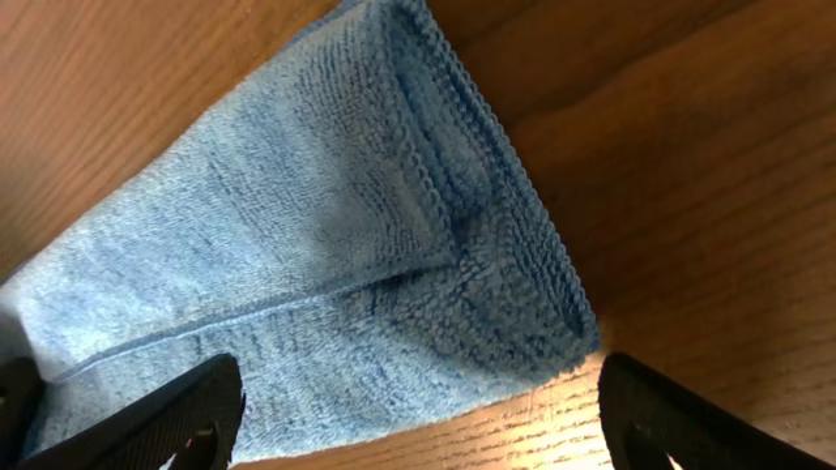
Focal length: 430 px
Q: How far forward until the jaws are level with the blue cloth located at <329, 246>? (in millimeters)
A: 32 mm.
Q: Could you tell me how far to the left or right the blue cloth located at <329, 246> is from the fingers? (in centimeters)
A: Left 2.3 cm.
